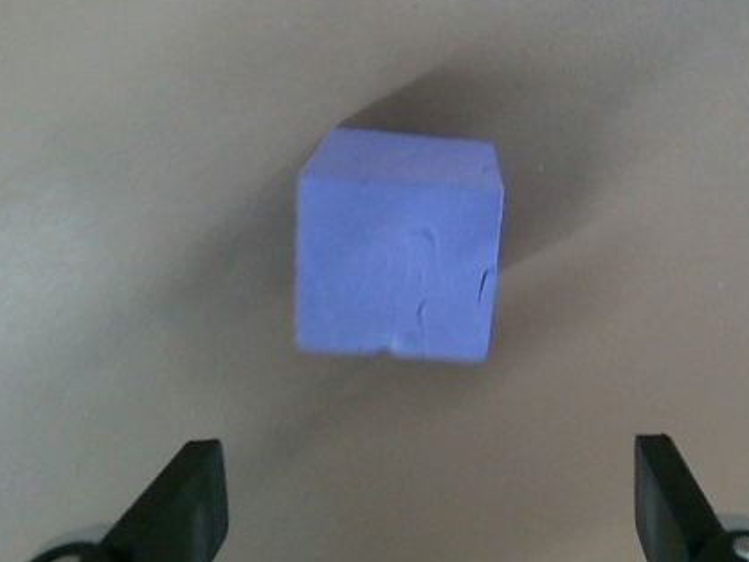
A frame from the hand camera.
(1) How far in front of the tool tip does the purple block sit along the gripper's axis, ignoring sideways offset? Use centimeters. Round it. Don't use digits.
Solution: six centimetres
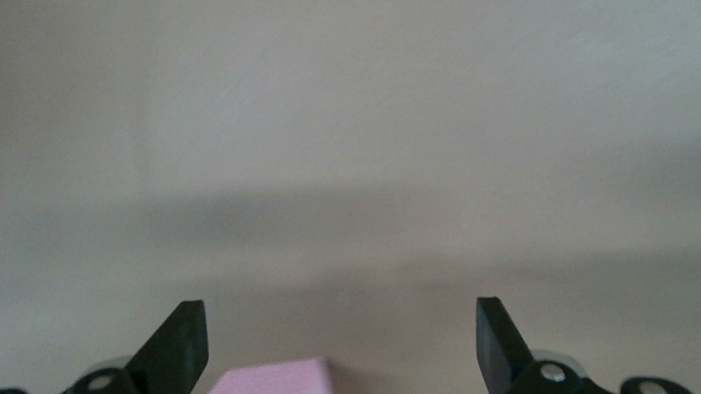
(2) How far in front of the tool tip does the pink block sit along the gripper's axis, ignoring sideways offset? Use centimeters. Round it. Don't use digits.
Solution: eight centimetres
